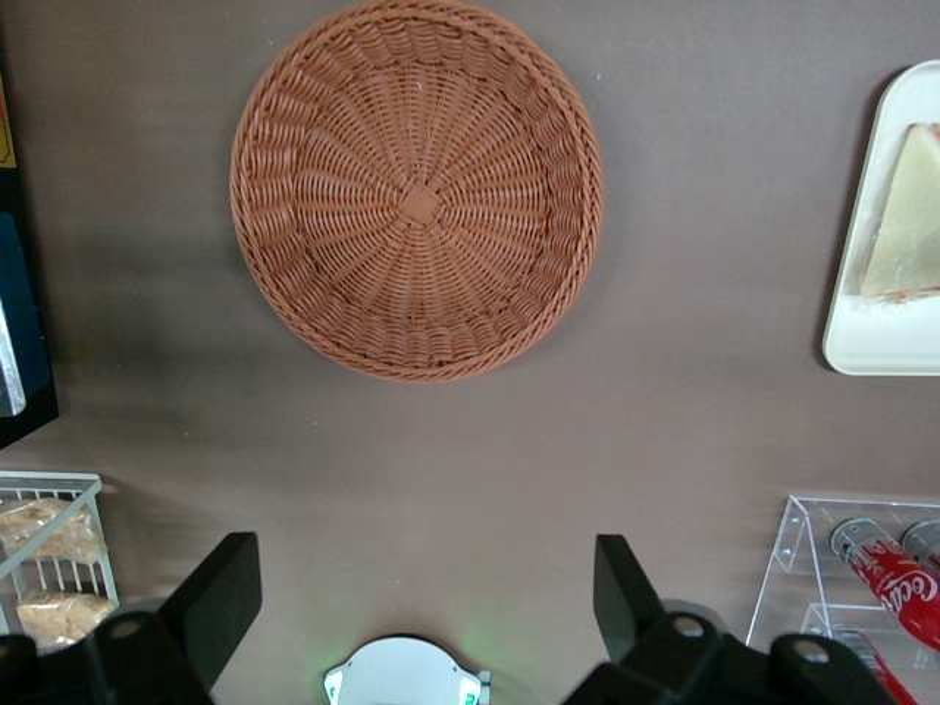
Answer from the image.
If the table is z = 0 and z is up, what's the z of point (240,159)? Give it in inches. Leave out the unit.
2.1

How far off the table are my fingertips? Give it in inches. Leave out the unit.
15.0

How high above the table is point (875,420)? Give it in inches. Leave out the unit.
0.0

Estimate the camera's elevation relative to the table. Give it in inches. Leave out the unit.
20.3

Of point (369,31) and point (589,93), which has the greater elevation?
point (369,31)

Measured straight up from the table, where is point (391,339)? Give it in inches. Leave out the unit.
1.1

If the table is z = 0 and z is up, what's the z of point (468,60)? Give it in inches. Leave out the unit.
1.1

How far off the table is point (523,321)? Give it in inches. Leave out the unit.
1.8

